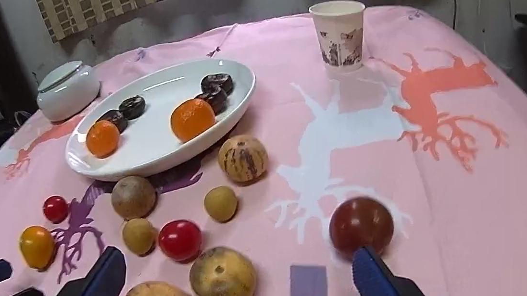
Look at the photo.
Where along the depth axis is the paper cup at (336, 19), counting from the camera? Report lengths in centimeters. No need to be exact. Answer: Approximately 30cm.
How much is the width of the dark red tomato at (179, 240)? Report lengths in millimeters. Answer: Best guess: 32mm.
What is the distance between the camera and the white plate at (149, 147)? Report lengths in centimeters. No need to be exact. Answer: Roughly 33cm.
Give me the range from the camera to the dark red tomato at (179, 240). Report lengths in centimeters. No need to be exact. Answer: I'd say 20cm.
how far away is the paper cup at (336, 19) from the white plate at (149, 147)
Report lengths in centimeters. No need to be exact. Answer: ~27cm
